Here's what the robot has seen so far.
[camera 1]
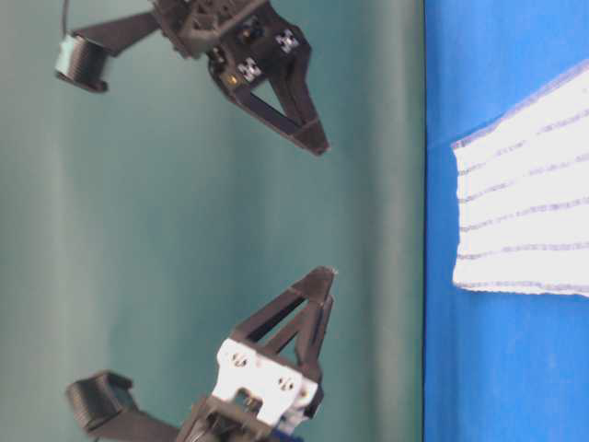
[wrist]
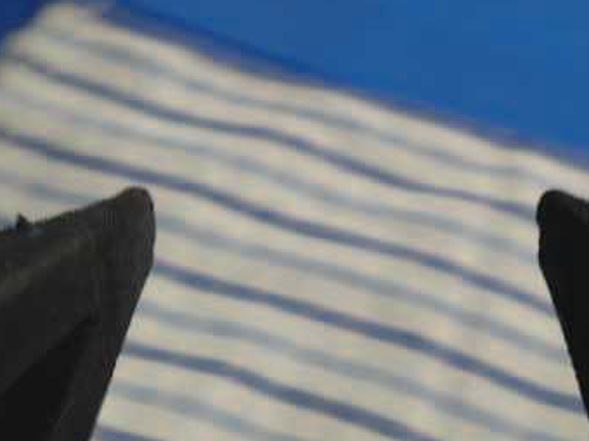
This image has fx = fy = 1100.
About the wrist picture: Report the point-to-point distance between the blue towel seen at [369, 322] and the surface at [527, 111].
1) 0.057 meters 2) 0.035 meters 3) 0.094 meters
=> 3)
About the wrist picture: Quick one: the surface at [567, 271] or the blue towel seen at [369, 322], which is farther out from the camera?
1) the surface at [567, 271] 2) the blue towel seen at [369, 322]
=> 2)
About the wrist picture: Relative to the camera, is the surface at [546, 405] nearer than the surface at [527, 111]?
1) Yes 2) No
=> 1)
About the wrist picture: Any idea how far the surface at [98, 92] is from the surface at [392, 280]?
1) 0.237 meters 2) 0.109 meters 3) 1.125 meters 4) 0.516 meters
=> 2)
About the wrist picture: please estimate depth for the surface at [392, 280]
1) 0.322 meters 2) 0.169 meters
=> 1)
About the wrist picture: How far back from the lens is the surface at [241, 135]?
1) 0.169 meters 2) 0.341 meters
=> 2)
